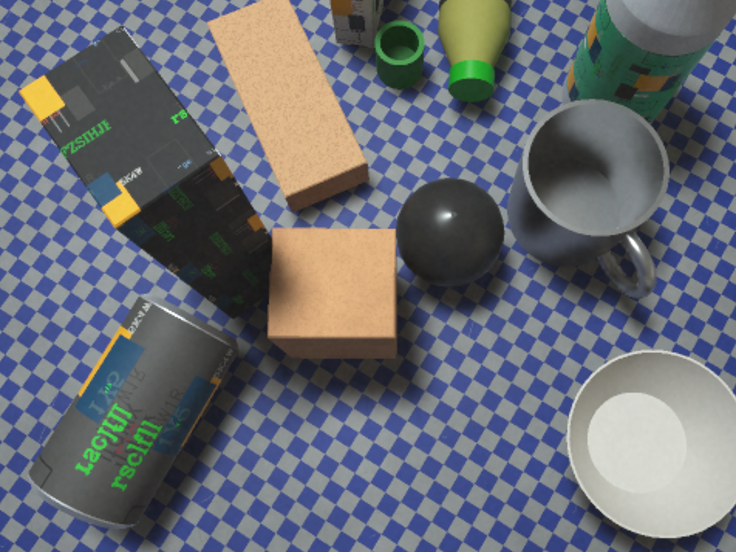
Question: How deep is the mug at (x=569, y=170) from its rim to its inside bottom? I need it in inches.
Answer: 3

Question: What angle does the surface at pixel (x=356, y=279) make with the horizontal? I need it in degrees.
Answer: 0

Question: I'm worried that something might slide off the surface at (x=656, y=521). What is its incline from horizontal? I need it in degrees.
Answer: 62

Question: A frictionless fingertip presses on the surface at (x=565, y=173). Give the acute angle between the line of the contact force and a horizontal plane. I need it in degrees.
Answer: 90

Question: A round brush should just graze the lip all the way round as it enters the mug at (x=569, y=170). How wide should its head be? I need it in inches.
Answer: 3

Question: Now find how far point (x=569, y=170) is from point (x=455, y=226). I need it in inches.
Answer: 5

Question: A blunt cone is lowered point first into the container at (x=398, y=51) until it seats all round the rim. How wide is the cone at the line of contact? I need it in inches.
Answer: 1

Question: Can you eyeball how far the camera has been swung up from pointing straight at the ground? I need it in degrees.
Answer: 15

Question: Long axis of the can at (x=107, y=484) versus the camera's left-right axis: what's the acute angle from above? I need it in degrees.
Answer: 61

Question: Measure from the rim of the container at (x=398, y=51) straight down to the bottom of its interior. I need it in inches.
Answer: 1

